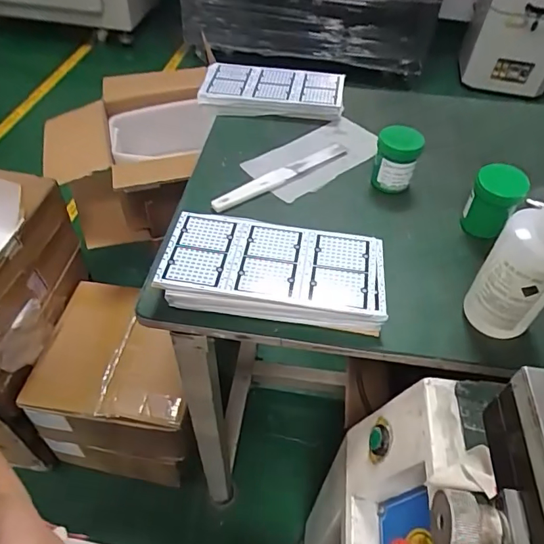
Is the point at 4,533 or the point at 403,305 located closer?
the point at 4,533

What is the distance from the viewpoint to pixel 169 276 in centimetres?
53.2

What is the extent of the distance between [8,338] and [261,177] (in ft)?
1.74

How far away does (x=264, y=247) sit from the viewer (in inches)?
22.20

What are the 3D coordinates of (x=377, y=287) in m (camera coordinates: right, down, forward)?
(0.120, 0.018, 0.529)

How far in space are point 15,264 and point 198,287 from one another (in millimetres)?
536

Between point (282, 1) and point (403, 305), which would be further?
point (282, 1)

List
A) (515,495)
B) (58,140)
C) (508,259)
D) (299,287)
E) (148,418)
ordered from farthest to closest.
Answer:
(58,140) → (148,418) → (299,287) → (508,259) → (515,495)

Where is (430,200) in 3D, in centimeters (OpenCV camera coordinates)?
(23.2, -10.5, 68.2)

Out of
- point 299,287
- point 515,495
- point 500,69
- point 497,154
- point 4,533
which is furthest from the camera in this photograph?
point 500,69

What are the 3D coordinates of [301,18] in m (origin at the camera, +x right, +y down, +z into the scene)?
(0.153, -1.325, 2.439)

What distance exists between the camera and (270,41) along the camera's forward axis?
2654 millimetres

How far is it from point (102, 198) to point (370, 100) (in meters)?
0.72

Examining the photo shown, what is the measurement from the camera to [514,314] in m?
0.49

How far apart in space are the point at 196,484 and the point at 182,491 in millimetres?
34

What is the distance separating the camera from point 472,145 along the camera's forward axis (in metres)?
0.75

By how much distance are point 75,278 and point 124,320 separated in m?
0.18

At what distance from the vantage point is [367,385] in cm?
87.5

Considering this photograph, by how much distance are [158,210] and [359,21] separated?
1852 millimetres

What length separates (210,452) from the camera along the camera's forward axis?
2.759 feet

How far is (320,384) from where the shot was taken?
119.2cm

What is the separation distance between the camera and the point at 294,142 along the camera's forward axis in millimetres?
780
